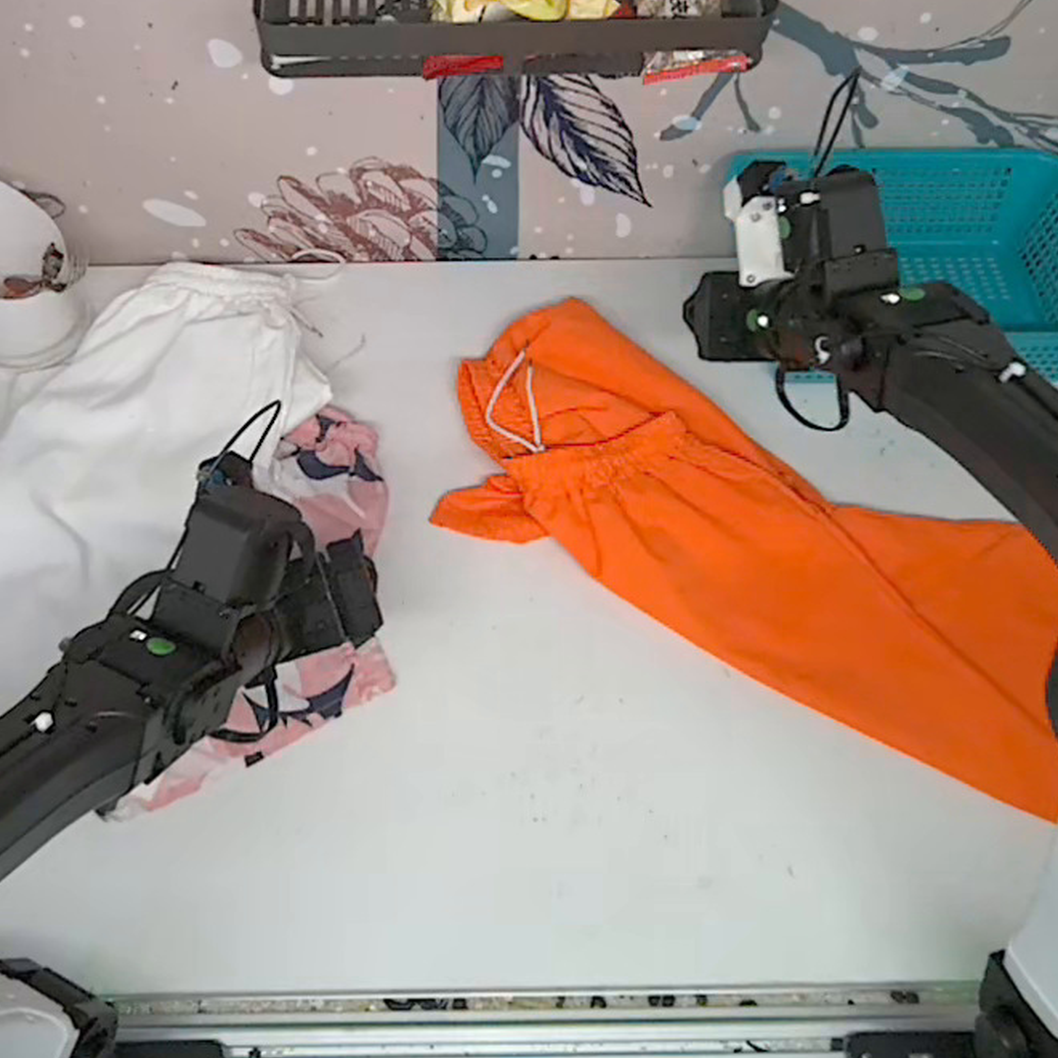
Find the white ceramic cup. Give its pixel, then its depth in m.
(2, 263), 1.132 m
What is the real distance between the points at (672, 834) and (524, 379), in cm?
42.1
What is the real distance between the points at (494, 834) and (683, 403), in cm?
42.3
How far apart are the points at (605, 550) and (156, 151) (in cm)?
60.2
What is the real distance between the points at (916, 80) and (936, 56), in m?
0.032
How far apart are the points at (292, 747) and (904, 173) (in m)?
0.834
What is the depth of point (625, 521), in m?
0.999
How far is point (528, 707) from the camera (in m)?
0.926
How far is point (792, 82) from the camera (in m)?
1.144
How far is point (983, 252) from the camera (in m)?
1.239
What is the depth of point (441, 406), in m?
1.116
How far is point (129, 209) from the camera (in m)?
1.234
